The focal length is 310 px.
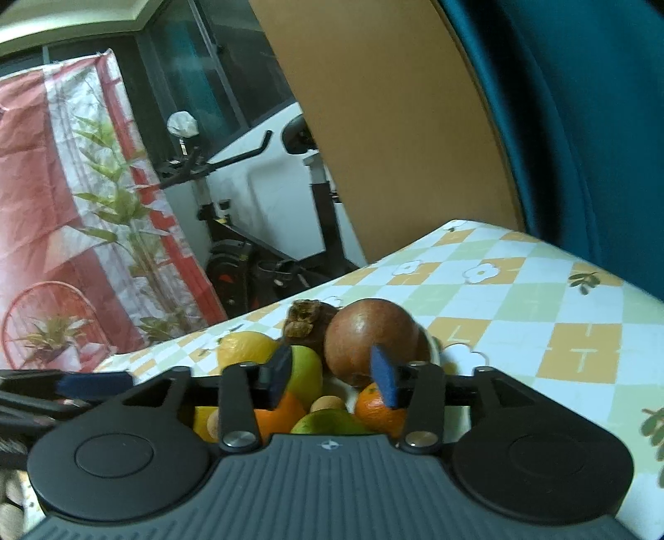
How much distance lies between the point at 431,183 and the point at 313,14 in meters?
0.374

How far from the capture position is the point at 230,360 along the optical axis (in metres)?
0.225

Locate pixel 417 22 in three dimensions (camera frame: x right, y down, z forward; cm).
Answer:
(14.3, -39.3, 35.3)

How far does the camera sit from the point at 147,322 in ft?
3.285

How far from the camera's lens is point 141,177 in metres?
1.041

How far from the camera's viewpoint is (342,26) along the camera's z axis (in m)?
0.406

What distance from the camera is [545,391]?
135 mm

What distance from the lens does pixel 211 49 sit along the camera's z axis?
1.252 meters

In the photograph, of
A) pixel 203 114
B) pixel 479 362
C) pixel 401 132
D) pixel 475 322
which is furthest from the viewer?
pixel 203 114

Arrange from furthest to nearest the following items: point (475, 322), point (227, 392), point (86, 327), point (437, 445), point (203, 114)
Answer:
point (203, 114) → point (86, 327) → point (475, 322) → point (227, 392) → point (437, 445)

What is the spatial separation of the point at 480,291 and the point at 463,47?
371 millimetres

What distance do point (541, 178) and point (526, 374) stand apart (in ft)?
1.170

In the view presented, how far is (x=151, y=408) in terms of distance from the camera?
6.1 cm

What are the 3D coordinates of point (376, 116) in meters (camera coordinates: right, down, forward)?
(0.085, -0.262, 0.468)

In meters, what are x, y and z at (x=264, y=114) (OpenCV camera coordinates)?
(-0.283, -0.750, 1.311)

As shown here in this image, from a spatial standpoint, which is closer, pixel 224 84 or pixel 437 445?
pixel 437 445

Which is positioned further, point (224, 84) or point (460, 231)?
point (224, 84)

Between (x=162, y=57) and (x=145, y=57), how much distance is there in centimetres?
12.9

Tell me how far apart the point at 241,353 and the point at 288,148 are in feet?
2.289

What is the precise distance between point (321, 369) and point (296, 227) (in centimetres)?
119.8

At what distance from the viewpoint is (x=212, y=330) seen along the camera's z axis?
1.675ft

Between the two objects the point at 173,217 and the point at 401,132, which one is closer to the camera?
the point at 401,132

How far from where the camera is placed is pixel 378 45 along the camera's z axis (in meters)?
0.401
